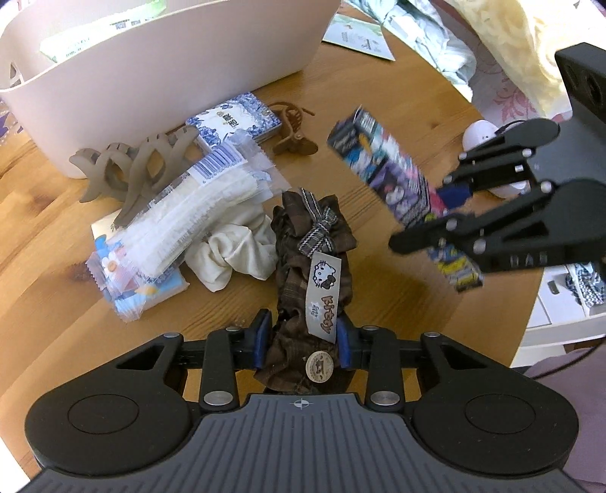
Q1. depth of the beige basket seen at <181, 64>
A rough figure will do.
A1. 14 centimetres.

Q2. What's the length of the vector from the cream scrunchie seen at <235, 254> to the brown plaid scrunchie seen at <309, 242>? A rough figure will do.
A2. 4 centimetres.

Q3. Of the two, the spot at pixel <157, 256> and the cream scrunchie seen at <235, 254>, which one is farther back?
A3. The cream scrunchie seen at <235, 254>.

Q4. How far is the spot at pixel <149, 38> located from the beige basket seen at <181, 64>? A rough figure will do.
A4. 4 centimetres.

